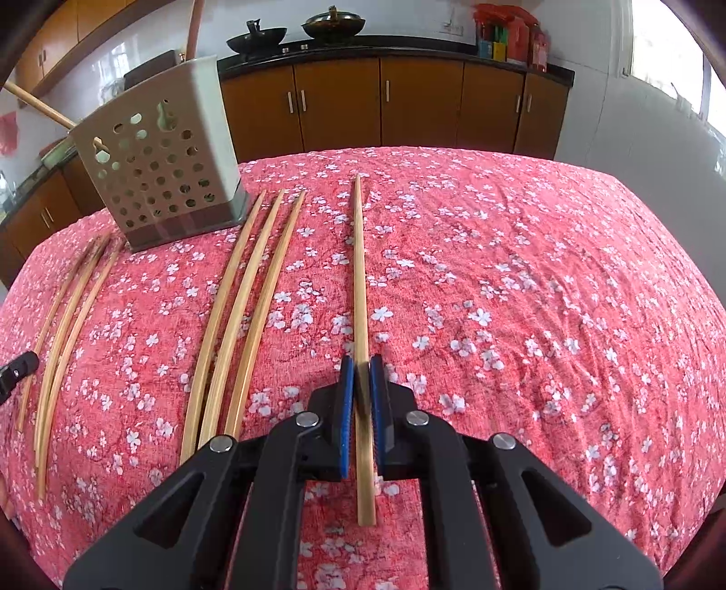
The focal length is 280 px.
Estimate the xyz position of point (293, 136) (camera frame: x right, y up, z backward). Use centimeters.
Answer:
(-32.0, 73.0, -112.1)

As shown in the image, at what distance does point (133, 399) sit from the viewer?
11.2 centimetres

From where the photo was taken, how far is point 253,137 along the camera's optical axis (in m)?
1.078

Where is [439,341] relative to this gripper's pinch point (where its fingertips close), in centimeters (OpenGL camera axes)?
(3.8, 1.3, -0.8)

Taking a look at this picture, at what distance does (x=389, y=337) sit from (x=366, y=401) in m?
0.037

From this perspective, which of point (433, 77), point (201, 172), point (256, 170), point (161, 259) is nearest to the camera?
point (201, 172)

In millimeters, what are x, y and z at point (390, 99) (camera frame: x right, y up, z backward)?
(127, 891, -1046)

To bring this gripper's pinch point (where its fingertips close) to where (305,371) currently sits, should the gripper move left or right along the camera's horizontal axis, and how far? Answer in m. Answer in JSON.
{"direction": "left", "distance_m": 0.028}

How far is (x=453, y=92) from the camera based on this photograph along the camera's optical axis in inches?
40.68

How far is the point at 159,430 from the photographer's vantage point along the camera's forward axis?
10.3 cm

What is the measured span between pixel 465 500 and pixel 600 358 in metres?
0.140

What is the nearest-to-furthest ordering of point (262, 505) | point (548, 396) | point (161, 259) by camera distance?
point (262, 505), point (548, 396), point (161, 259)

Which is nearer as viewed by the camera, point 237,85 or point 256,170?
point 256,170

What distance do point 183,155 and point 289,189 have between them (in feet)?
0.353

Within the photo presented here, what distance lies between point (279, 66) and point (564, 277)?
4.158 feet

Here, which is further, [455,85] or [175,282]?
[455,85]

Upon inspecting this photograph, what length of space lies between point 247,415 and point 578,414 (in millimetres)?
163

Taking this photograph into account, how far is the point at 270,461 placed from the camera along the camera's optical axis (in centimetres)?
6.0

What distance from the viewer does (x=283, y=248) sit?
18.1 cm

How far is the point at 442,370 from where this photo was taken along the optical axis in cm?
12.6

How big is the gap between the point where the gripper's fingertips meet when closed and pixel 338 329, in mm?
27

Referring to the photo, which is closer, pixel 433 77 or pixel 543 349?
pixel 543 349

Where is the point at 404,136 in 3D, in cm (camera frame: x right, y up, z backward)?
(20.3, 77.6, -120.6)

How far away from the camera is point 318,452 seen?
6.9 centimetres

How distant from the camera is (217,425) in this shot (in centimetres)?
10.9

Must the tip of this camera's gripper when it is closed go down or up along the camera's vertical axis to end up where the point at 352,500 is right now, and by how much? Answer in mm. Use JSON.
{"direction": "down", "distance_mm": 45}

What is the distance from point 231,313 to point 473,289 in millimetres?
141
